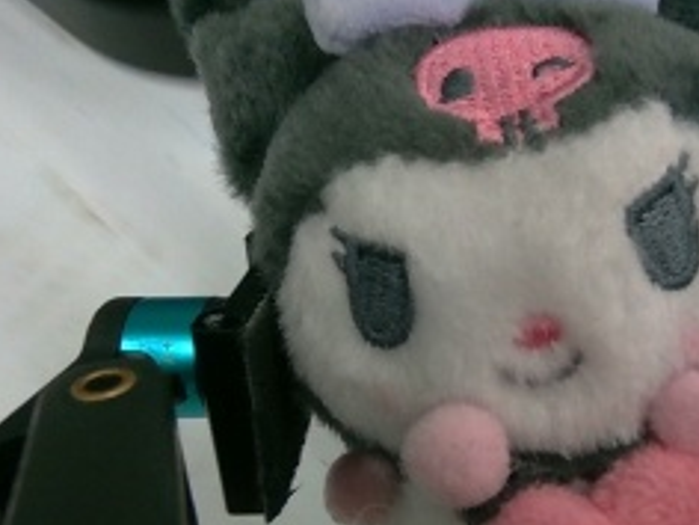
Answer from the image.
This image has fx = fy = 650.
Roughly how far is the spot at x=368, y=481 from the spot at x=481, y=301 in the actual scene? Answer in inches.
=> It's about 1.1 in.
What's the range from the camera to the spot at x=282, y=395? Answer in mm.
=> It's about 91 mm away.
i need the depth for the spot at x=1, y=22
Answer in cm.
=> Roughly 23.9 cm from the viewpoint.
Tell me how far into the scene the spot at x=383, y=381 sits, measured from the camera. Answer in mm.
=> Roughly 73 mm from the viewpoint.
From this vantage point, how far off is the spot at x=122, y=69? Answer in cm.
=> The depth is 22.4 cm.
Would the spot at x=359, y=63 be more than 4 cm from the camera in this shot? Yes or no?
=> yes
